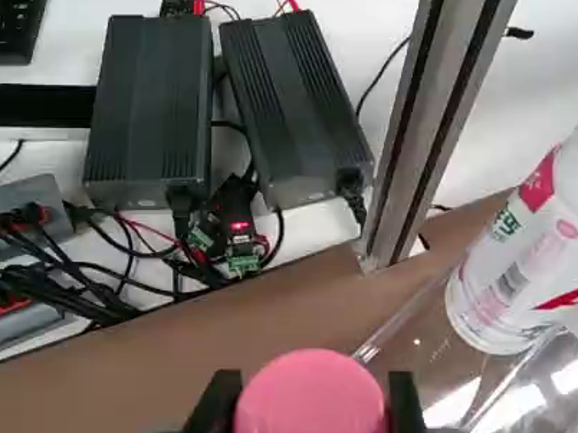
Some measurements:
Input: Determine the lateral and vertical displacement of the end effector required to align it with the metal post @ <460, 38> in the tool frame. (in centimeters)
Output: Right 6.8 centimeters, up 12.9 centimeters
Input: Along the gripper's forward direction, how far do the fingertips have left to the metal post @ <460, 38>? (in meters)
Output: Approximately 0.167 meters
